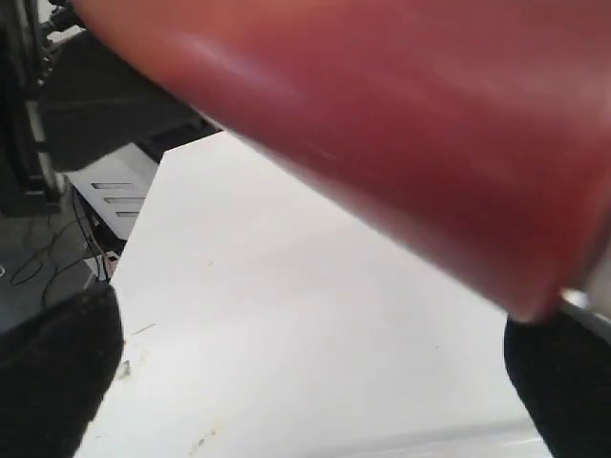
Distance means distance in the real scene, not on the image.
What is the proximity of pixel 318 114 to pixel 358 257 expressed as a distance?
1.136 ft

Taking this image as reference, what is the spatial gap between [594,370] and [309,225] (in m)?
0.40

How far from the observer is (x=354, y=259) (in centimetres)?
42.0

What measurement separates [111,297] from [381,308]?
275mm

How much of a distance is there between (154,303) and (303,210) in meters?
0.18

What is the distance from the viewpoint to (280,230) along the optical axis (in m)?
0.50

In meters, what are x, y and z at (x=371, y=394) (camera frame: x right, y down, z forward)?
(0.044, 0.120, 0.309)

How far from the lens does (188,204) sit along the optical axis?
0.61 m

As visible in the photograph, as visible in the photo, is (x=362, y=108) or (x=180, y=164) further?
(x=180, y=164)

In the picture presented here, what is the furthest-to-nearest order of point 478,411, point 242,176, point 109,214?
point 109,214, point 242,176, point 478,411

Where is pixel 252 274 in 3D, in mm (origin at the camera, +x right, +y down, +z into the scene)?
(-50, 61, 450)

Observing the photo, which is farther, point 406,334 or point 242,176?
point 242,176

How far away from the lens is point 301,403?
1.052 ft

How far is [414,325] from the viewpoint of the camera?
0.34 metres

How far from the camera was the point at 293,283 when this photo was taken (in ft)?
1.38

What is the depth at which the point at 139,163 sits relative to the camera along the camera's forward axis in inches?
60.90

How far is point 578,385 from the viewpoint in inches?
3.64

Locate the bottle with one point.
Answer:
[382,124]
